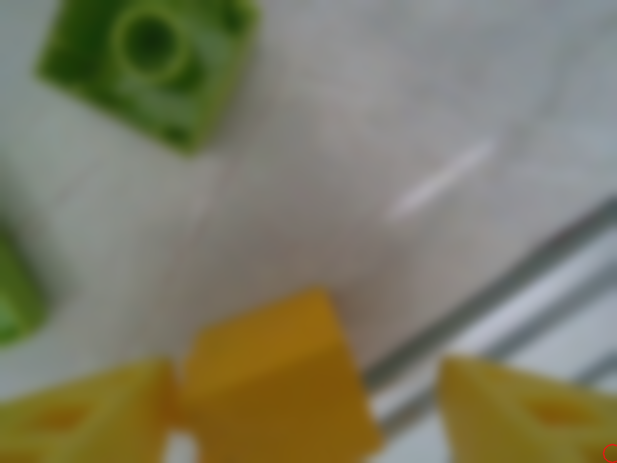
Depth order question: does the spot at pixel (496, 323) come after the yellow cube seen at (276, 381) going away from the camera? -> Yes.
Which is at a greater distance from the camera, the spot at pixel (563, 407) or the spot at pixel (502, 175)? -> The spot at pixel (502, 175).
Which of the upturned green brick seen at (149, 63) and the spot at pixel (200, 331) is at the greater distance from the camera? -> The spot at pixel (200, 331).
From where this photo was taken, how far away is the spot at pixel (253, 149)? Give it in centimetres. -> 9.7 cm.
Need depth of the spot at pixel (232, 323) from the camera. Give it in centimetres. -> 10.4 cm.
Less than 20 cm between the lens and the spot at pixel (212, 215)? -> Yes.
